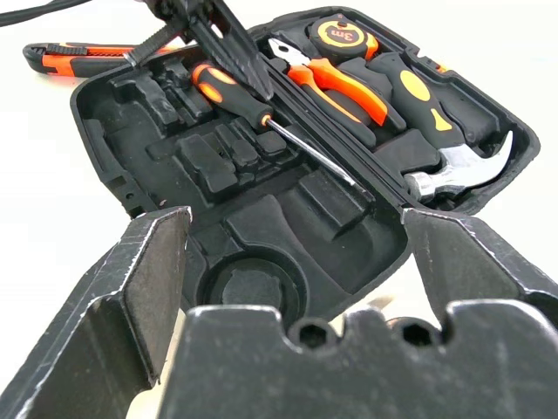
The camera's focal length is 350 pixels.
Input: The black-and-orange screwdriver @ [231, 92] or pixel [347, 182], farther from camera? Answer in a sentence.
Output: Given the black-and-orange screwdriver @ [231, 92] and pixel [347, 182], the farther one from the lens is the black-and-orange screwdriver @ [231, 92].
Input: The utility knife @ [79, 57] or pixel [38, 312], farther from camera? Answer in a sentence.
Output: Given the utility knife @ [79, 57] and pixel [38, 312], the farther one from the lens is the utility knife @ [79, 57].
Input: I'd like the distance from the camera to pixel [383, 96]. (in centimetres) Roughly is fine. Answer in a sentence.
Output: Pixel [383, 96] appears at a camera distance of 28 centimetres.
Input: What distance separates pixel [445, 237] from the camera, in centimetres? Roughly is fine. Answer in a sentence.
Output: In this image, the depth of pixel [445, 237] is roughly 8 centimetres.
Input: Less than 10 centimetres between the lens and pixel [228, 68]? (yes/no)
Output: No.
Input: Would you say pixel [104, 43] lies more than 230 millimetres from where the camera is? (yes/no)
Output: Yes.
